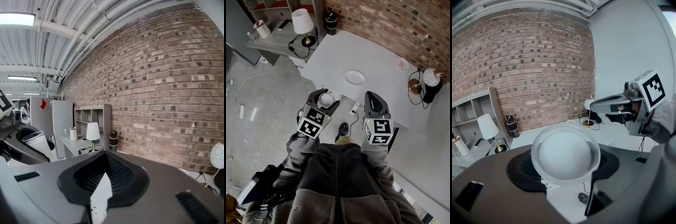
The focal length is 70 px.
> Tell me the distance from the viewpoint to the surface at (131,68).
75.8 centimetres
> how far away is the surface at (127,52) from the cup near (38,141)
108.1 centimetres
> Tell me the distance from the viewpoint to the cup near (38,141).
10.2 centimetres
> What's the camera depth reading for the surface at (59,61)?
185.2 centimetres
